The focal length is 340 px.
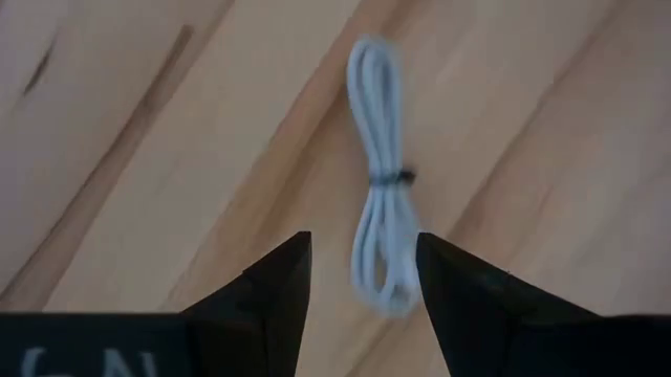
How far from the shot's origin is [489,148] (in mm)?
160

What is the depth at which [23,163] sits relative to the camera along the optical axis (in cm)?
14.2

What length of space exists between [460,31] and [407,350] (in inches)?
6.11

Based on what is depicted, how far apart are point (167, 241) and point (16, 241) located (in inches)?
2.50

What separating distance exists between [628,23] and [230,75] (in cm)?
18.5

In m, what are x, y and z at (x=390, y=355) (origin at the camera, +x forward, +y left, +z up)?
(0.172, -0.027, -0.083)

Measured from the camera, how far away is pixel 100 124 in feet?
0.47

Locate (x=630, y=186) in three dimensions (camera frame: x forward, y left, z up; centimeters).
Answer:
(17.0, -14.8, 0.3)

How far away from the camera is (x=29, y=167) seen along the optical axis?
14.3 centimetres

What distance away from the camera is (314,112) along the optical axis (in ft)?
0.49

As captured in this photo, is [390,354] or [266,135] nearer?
[266,135]

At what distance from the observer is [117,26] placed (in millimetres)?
138

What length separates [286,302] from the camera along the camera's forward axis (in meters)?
0.07

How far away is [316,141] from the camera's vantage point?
153 mm

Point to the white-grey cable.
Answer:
(380,236)

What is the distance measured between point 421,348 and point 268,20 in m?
0.17

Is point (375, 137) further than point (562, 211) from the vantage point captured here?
No
